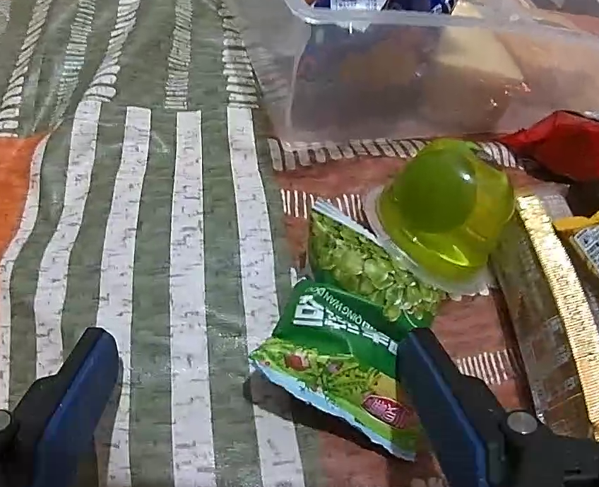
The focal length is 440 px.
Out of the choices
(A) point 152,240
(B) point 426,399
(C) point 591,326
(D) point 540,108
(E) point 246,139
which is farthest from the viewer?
(D) point 540,108

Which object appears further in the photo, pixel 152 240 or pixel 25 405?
pixel 152 240

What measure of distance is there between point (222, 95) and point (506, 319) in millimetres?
164

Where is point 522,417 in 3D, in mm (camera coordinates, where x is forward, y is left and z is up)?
(76, -46, -36)

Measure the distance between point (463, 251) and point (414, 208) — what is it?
23 mm

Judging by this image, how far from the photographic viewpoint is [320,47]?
0.138 meters

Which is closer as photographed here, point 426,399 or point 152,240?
point 426,399

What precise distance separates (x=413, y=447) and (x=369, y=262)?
0.190ft

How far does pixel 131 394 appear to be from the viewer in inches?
4.64

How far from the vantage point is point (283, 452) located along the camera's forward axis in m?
0.114

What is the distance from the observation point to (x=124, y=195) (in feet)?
0.520

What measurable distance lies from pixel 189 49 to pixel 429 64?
126mm

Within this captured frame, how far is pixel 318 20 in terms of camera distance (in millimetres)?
127

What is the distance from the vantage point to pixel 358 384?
11.5 cm

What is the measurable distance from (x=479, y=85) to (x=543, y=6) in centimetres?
18.4

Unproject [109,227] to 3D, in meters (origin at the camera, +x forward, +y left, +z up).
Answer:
(0.148, 0.069, 0.005)

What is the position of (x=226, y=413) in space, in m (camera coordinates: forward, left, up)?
(0.119, 0.021, -0.050)

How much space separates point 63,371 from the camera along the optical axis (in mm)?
86

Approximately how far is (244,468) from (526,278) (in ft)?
0.376

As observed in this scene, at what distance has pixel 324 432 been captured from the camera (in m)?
0.120

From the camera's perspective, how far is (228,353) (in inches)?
5.14

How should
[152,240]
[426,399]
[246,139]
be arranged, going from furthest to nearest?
1. [246,139]
2. [152,240]
3. [426,399]
